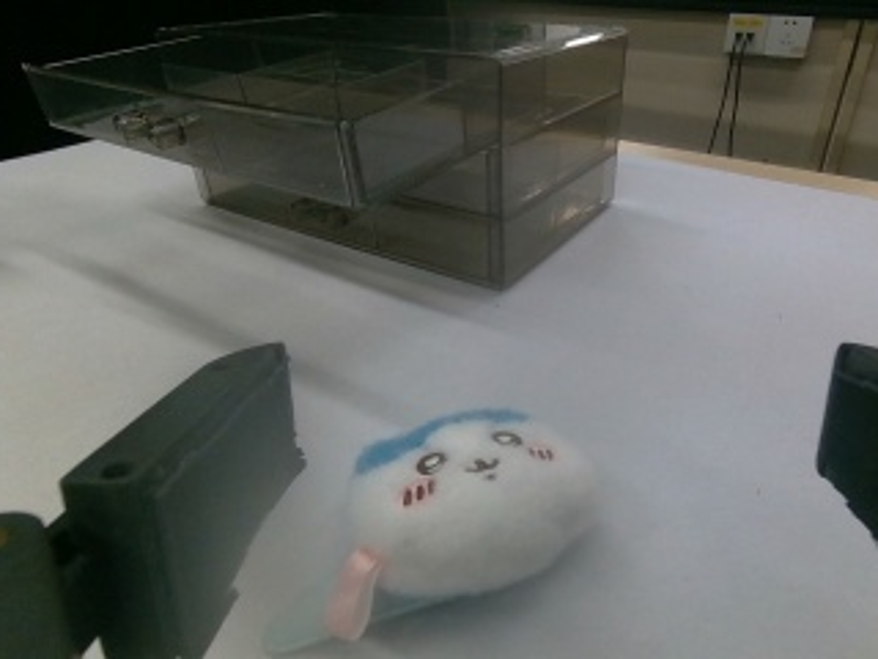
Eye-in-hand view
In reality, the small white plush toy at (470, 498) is 0.06 m wide.
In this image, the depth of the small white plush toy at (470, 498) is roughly 0.14 m.
